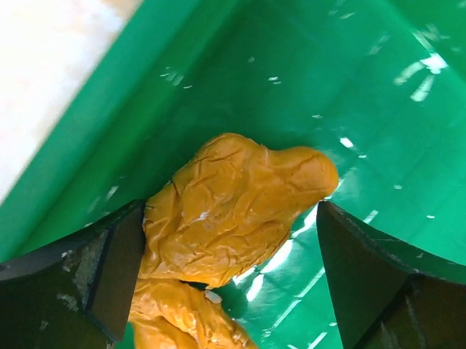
How much more must the gripper move forward for its fingers to be level with the green tray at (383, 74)? Roughly is fine. Tell me briefly. Still 5 cm.
What lateral offset do the fingertips have to make up to be aligned with the green tray? Roughly is fine. Tell me briefly. Around 7 cm right.
